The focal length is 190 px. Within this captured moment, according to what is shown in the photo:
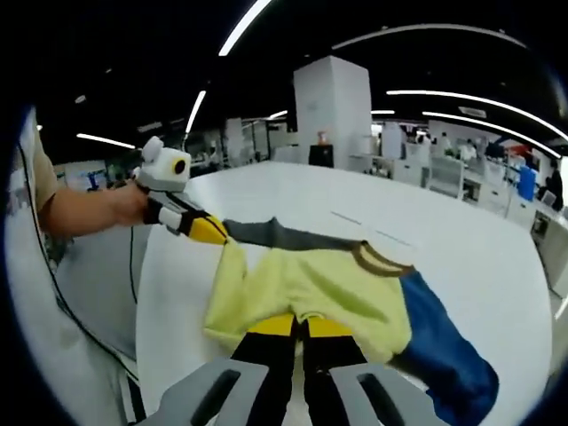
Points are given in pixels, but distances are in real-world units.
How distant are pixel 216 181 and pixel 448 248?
4.484 ft

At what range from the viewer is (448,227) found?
16.59 inches

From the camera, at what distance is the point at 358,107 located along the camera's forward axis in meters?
2.625

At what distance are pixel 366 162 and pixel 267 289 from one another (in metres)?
3.028

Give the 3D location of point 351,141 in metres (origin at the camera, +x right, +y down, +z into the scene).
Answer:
(0.935, -1.416, 2.749)

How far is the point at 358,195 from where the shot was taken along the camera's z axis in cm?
70.4

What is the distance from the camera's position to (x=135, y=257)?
0.407m

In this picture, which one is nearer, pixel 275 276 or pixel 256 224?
pixel 275 276

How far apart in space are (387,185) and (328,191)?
13.07 inches

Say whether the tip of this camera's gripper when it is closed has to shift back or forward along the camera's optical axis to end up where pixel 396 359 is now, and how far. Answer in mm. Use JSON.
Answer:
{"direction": "forward", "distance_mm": 33}

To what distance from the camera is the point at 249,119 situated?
5037 mm

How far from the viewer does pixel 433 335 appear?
0.550ft

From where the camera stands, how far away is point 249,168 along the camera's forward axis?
167.7 cm

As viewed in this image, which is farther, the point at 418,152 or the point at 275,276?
the point at 418,152

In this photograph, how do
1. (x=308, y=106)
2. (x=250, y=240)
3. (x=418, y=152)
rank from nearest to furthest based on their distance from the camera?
(x=250, y=240)
(x=418, y=152)
(x=308, y=106)

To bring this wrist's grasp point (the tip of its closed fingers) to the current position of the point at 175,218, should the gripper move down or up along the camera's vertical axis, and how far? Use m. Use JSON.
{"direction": "up", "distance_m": 0.067}

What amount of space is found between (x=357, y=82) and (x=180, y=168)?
353.4 centimetres

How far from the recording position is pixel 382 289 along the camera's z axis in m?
0.265

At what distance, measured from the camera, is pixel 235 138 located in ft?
16.718

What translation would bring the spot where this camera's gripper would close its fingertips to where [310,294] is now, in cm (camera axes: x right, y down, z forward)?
(1.3, 4.4, 14.3)

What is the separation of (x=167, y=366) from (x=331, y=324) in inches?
9.56

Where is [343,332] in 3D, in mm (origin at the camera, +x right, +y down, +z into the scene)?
(25, 52, 82)

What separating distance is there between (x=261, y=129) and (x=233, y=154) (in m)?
1.164

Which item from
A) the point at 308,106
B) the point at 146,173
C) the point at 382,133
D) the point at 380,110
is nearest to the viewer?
the point at 146,173

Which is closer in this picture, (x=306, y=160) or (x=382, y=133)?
(x=382, y=133)

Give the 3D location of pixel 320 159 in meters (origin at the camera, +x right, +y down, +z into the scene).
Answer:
(0.410, -1.045, 2.708)

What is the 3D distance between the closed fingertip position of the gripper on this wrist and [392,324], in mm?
144
